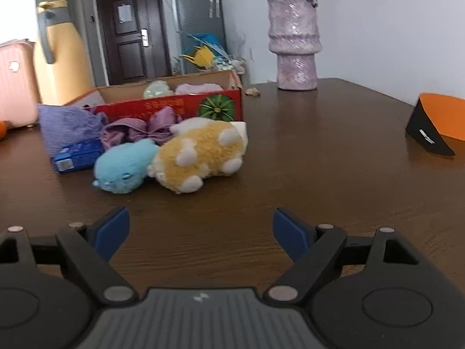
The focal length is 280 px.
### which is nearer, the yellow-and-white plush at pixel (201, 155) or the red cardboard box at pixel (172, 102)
The yellow-and-white plush is closest.

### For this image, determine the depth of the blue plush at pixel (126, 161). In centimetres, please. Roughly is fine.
I'd estimate 30 cm.

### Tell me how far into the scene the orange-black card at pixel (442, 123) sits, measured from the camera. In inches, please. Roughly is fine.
12 in from the camera.

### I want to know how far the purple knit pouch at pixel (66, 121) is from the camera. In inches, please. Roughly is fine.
I'd say 16 in.

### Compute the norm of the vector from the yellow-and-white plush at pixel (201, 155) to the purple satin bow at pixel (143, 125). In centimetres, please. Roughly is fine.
It's about 15 cm.

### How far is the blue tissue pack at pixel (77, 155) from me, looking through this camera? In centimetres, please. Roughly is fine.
Its depth is about 37 cm.

